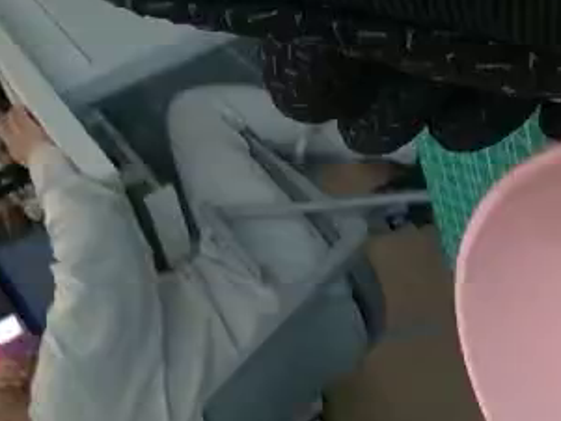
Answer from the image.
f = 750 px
Q1. Find the real distance, not the image one, between the point at x=545, y=317 and the point at x=552, y=278. A rough figure will do.
A1. About 12 mm

Q2. Find the real distance, not the image one, between the point at x=537, y=298 and the point at x=489, y=382. A rough figure will do.
A2. About 25 mm

Q3. Find the real distance, not the image one, between the point at x=511, y=362 and the point at x=30, y=148. A rough figure will do.
A3. About 1097 mm

